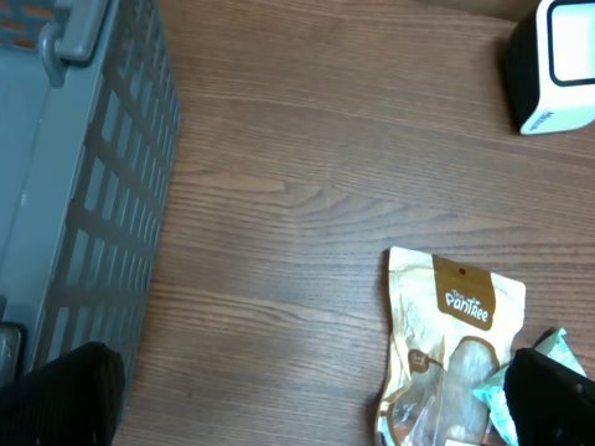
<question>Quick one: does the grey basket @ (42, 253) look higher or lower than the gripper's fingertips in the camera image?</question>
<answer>Higher.</answer>
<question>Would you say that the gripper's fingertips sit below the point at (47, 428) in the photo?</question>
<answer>No.</answer>
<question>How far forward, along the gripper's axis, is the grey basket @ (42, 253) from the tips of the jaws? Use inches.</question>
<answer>2.2 inches.</answer>
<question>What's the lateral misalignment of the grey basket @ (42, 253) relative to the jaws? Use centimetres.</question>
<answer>9.8 centimetres left.</answer>
